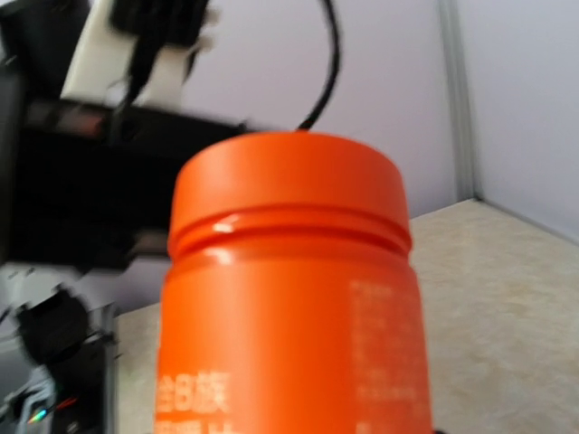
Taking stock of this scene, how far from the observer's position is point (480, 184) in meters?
0.91

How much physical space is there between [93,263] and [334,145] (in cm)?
12.0

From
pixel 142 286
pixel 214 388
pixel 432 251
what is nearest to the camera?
pixel 214 388

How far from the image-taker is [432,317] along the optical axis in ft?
1.88

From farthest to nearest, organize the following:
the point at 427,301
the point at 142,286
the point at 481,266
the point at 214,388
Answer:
the point at 142,286, the point at 481,266, the point at 427,301, the point at 214,388

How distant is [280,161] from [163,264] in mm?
752

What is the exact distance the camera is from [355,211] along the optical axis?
74 mm

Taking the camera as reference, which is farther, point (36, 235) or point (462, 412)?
point (462, 412)

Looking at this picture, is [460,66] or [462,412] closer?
[462,412]

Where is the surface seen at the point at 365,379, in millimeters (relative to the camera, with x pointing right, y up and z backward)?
(12, -23, -63)

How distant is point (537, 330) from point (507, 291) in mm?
90

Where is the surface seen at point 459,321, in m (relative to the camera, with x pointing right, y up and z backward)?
(0.220, -0.132, -0.556)

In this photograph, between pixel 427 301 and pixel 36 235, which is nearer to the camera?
pixel 36 235

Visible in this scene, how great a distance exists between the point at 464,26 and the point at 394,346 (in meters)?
0.88

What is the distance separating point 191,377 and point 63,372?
1.798ft

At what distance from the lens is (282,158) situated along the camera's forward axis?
77 millimetres

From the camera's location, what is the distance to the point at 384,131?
85.0cm

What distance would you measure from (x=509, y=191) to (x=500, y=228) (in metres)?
0.12

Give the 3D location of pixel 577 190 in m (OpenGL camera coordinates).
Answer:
(0.467, 0.043, -0.662)

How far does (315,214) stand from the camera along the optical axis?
0.237ft

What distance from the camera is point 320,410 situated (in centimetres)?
5.9

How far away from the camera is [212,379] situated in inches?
2.54

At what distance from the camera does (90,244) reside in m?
0.16
